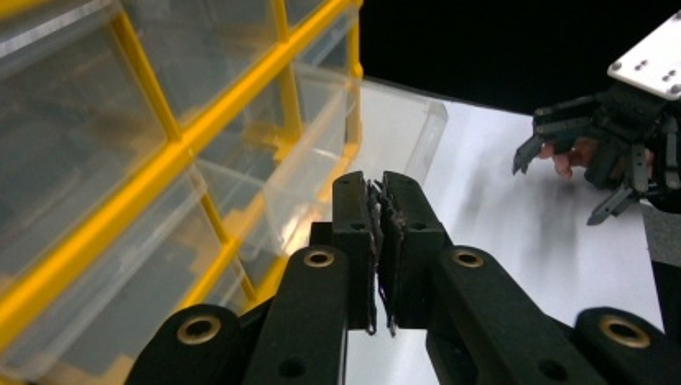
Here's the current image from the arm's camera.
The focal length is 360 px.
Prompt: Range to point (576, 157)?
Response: 40.9 cm

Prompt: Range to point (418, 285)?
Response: 8.2 cm

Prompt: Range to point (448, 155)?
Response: 49.1 cm

